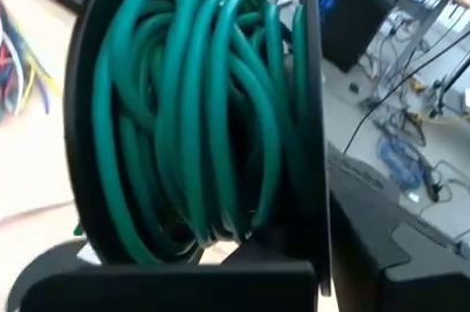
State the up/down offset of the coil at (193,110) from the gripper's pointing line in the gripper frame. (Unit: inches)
Nudge it 1.1 inches up.

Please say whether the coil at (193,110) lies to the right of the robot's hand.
no

